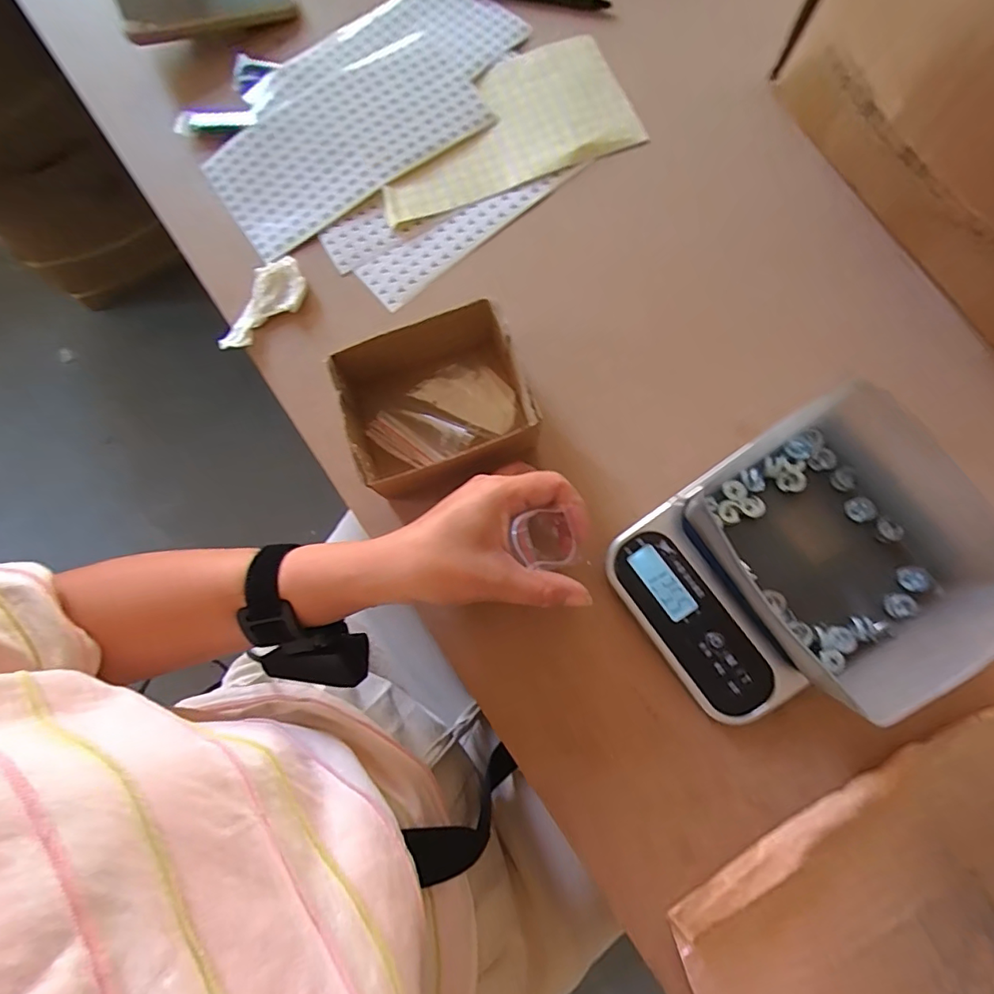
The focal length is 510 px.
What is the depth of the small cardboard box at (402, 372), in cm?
37.8
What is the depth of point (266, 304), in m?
0.422
